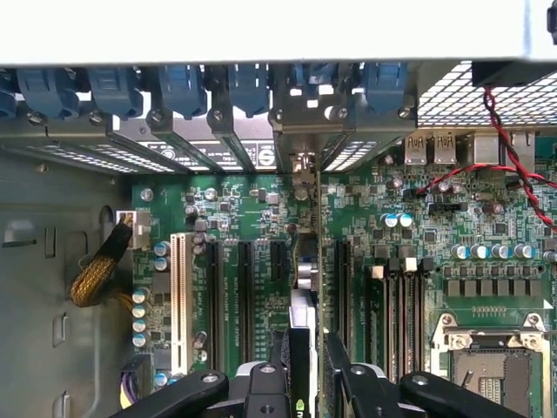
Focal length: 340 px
Prompt: What's farther from the viewpoint: the spot at pixel 56,247 or the spot at pixel 244,183?
Response: The spot at pixel 244,183

Prompt: Guess how far the spot at pixel 218,156 is from the lens. No need to be exact.
Response: About 17 centimeters

Prompt: How far is the spot at pixel 273,232 from where the picture was taken? No need to be exact.
Response: About 22 centimeters

Prompt: The spot at pixel 283,310 is less than 30 centimeters from camera, true? Answer yes or no.
Response: Yes

Prompt: Give me the depth of the spot at pixel 137,374. No need to be exact.
Response: About 20 centimeters

